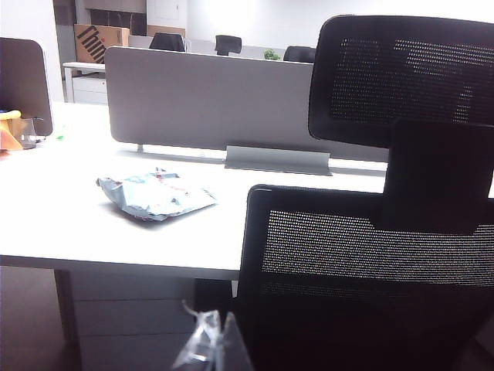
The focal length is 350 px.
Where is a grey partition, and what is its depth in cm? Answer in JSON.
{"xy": [200, 101], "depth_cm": 119.7}
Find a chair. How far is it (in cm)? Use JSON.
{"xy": [370, 279], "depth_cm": 51.9}
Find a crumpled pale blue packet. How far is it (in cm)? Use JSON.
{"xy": [153, 197], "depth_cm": 85.0}
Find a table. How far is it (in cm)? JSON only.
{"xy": [69, 224], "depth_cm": 77.3}
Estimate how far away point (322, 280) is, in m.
0.520
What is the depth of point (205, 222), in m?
0.830
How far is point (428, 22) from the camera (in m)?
0.390
